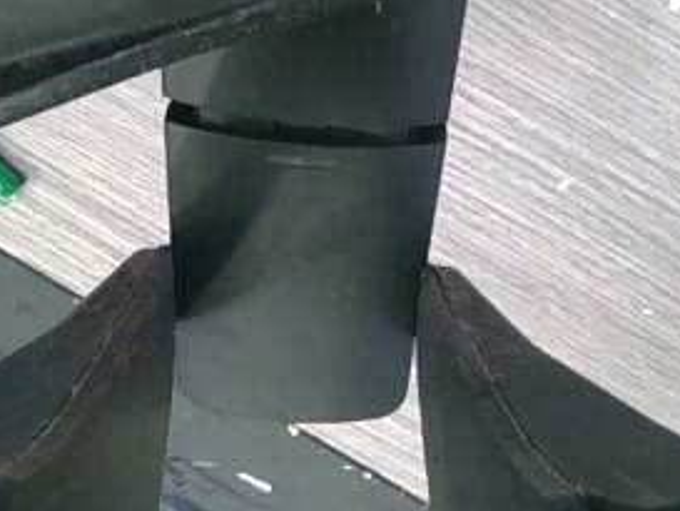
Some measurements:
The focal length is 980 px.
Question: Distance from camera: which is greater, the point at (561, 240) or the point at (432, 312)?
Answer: point at (561, 240)

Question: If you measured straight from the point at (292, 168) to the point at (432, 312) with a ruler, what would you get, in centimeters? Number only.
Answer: 2.6

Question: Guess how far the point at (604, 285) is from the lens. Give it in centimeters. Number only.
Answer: 30.1

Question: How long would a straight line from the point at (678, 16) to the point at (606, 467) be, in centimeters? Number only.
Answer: 21.4

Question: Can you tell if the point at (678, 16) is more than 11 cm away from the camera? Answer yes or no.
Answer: yes

